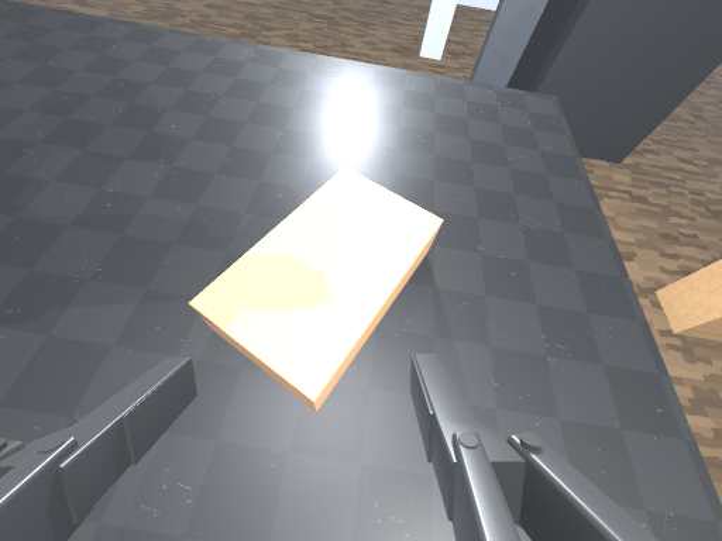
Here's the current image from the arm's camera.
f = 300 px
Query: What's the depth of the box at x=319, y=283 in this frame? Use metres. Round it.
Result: Somewhere near 0.24 metres.
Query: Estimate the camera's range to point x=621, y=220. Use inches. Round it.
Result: Around 71 inches.
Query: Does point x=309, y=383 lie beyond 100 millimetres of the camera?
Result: yes
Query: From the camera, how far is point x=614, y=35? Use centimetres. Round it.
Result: Its depth is about 154 centimetres.
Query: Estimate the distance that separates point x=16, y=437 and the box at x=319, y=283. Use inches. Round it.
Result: Roughly 10 inches.
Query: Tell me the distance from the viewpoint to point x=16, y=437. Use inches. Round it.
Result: I'd estimate 9 inches.
